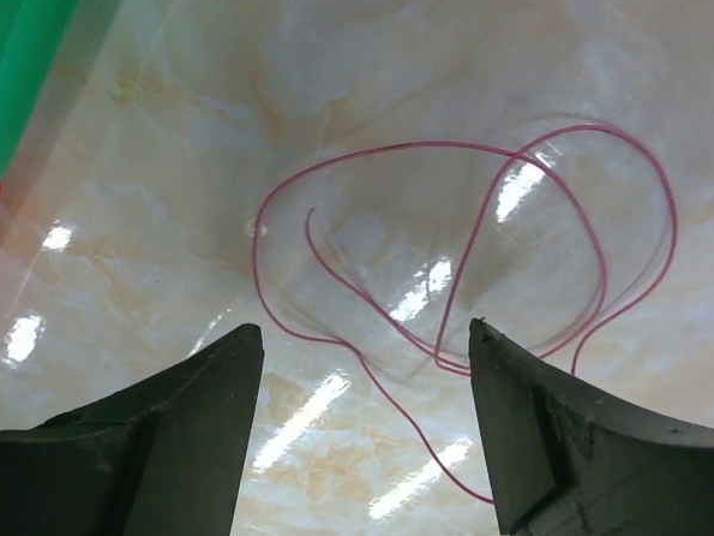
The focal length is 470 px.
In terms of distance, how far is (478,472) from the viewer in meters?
0.202

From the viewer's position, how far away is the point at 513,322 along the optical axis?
0.159 meters

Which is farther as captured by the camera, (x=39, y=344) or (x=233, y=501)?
(x=39, y=344)

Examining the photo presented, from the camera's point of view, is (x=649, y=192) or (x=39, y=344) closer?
(x=649, y=192)

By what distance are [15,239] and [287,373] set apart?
10.2 cm

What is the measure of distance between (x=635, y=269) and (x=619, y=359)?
3.8 cm

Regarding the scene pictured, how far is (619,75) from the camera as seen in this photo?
11.8cm

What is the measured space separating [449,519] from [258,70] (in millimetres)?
210

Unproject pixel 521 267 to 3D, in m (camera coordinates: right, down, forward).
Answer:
(0.052, 0.000, 0.148)

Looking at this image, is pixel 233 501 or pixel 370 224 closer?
pixel 233 501

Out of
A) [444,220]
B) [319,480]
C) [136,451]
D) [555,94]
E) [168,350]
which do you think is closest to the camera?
[136,451]

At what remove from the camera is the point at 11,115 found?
101 mm

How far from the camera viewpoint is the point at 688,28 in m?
0.112

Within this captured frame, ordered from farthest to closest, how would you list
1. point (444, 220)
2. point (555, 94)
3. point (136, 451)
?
1. point (444, 220)
2. point (555, 94)
3. point (136, 451)

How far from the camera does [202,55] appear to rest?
0.399 feet

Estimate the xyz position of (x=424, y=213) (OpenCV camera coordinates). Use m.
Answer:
(0.020, -0.016, 0.141)

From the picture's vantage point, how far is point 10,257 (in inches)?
6.21

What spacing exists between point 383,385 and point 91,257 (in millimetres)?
112

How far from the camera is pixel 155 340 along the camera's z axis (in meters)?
0.173

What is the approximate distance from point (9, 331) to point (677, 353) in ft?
0.802

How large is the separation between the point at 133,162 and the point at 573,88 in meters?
0.124

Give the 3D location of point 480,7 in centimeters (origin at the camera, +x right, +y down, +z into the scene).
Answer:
(3.0, -6.2, 11.2)

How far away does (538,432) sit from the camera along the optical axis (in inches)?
3.41
